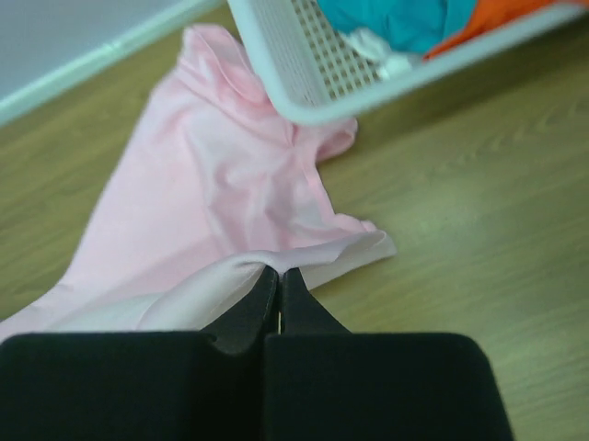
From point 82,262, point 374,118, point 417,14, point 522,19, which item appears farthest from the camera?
point 82,262

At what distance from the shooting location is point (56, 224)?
1.480 ft

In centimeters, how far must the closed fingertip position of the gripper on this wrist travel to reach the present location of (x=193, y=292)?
13.2

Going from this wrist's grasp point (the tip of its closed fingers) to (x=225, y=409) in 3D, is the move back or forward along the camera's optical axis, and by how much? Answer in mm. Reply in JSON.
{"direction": "back", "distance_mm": 98}

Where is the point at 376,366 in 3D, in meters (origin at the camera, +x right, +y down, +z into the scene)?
(0.007, 0.013, 0.032)

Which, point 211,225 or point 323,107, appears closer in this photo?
point 323,107

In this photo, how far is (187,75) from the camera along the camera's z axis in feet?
1.367

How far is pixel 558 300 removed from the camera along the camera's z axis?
1.023ft

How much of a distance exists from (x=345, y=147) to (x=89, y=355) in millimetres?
358

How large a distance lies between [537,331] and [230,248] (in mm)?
301

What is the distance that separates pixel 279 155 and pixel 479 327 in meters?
0.257

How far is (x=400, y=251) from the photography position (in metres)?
0.349

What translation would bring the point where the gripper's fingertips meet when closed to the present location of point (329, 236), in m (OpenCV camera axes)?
(0.038, -0.005, 0.218)

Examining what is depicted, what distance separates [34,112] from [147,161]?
0.198 meters

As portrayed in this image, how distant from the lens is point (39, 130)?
18.74 inches

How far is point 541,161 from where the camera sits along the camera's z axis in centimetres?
32.8

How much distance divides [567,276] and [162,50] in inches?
19.56

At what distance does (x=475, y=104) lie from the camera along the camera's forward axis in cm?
34.8

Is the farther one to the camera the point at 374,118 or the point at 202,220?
the point at 202,220

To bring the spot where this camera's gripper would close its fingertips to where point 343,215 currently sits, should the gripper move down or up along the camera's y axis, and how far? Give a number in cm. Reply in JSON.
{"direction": "up", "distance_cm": 2.7}

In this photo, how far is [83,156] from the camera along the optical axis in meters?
0.453

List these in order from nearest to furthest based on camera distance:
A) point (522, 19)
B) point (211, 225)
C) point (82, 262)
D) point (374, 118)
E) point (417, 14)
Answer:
point (522, 19) → point (417, 14) → point (374, 118) → point (211, 225) → point (82, 262)

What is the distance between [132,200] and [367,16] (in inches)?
12.71

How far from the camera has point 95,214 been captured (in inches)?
17.27

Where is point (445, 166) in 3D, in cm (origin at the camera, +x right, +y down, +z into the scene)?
(14.4, -5.4, 34.8)

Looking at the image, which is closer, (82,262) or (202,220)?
(202,220)

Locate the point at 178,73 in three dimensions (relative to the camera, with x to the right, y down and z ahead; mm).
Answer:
(-140, -174, 421)
